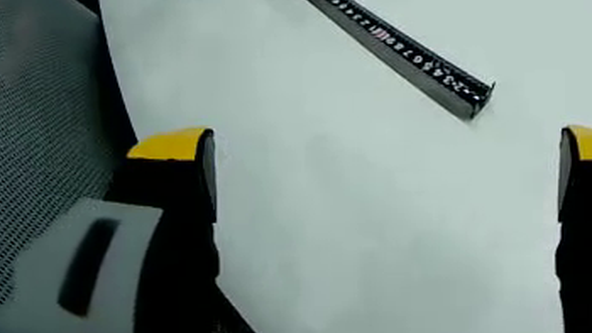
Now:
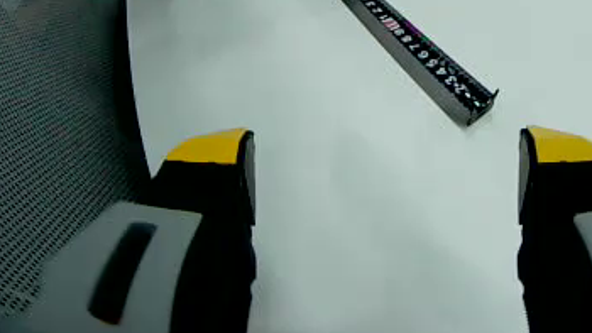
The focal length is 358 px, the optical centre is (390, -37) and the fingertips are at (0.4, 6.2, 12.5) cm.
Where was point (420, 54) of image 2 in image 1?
[414, 59]
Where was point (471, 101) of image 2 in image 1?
[471, 96]
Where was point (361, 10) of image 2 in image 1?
[347, 24]
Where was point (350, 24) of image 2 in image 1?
[338, 37]
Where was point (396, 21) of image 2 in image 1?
[385, 30]
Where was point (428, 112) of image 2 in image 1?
[426, 110]
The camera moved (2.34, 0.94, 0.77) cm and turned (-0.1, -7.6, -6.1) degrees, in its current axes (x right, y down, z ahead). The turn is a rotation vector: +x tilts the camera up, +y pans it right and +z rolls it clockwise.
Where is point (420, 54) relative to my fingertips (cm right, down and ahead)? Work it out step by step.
Same point in image 1: (414, 59)
Lens distortion: small
With the camera's turn undone = (414, 59) rotated by (0.1, 7.6, 6.1) degrees = (452, 64)
Parallax in x = 452 - 420 = 32 px
Pixels from centre = 452 - 390 = 62 px
Depth = (focal length * move right - pixels from centre * move ahead) / parallax = (358 * 2.34 - 62 * 0.77) / 32 = (837.72 - 47.74) / 32 = 789.98 / 32 = 24.7 cm
Right of the camera ~ 2.1 cm
Down from the camera ~ 6.5 cm
Offset = (right, down, depth) - fingertips = (2.1, 6.5, 24.7) - (0.4, 6.2, 12.5) = (1.7, 0.3, 12.2) cm
If I closed now, would that point be between the fingertips? no
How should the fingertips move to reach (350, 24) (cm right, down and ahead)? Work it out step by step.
Same point in image 1: (338, 37)
Lens distortion: small
With the camera's turn undone = (338, 37) rotated by (0.1, 7.6, 6.1) degrees = (378, 32)
Parallax in x = 378 - 350 = 28 px
Pixels from centre = 378 - 390 = -12 px
Depth = (focal length * move right - pixels from centre * move ahead) / parallax = (358 * 2.34 - (-12) * 0.77) / 28 = (837.72 - (-9.24)) / 28 = 846.96 / 28 = 30.2 cm
Right of the camera = (x - centre x) * depth / focal length = (350 - 390) * 30.2 / 358 = -3.4 cm
Down from the camera = (y - centre y) * depth / focal length = (24 - (-37)) * 30.2 / 358 = 5.1 cm
Offset = (right, down, depth) - fingertips = (-3.4, 5.1, 30.2) - (0.4, 6.2, 12.5) = (-3.8, -1.1, 17.7) cm
If I closed now, would that point be between the fingertips? no
